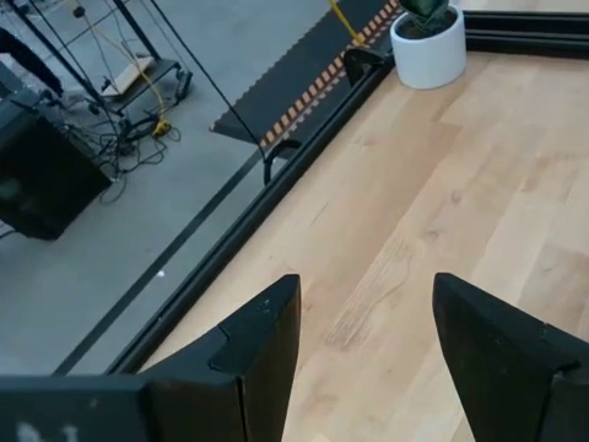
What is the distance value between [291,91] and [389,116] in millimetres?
1760

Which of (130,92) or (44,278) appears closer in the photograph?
(44,278)

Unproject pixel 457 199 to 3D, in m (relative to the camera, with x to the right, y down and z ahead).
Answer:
(0.177, -0.023, 0.417)

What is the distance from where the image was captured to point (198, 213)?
1933 millimetres

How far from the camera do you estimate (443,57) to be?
0.508m

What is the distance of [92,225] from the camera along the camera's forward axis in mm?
2198

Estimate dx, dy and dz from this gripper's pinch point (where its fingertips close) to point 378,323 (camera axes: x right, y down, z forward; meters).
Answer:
(0.059, 0.077, 0.261)

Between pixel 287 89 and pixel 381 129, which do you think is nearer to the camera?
pixel 381 129

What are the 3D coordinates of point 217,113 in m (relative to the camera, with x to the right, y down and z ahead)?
(-0.450, -0.640, 2.426)

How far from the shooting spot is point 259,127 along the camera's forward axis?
83.27 inches

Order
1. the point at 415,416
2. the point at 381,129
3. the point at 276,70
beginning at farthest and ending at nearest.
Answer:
the point at 276,70, the point at 381,129, the point at 415,416

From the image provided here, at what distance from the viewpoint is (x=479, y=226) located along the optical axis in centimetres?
38.7

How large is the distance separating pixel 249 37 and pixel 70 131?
4.494ft

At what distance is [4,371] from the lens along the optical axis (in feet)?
5.846

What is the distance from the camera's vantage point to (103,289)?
1861mm

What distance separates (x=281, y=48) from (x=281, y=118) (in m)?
0.821

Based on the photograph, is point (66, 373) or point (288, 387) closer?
point (288, 387)

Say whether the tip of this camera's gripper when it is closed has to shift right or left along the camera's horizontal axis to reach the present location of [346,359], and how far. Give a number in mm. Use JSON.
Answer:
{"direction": "right", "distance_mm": 28}

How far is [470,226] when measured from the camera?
0.391 m

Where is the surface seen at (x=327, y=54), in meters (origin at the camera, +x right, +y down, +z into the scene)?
(0.193, -0.965, 2.302)

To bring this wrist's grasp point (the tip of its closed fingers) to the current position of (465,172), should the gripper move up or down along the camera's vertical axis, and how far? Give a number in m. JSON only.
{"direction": "up", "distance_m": 0.075}

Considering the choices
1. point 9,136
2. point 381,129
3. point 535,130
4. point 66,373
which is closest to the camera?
point 535,130

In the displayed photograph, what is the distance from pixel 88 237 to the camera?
7.041 feet

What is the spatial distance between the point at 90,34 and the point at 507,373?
3690 millimetres

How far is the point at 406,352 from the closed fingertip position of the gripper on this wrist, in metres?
0.265

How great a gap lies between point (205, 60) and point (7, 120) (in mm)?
1303

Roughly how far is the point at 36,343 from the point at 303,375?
1875 mm
